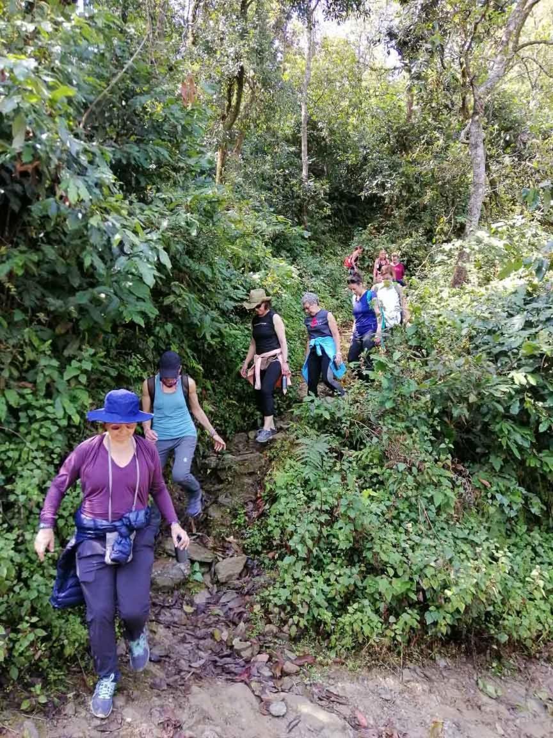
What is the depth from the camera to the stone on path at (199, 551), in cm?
455.9
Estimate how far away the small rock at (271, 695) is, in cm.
337.5
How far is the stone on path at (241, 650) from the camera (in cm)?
373.2
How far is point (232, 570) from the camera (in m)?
4.449
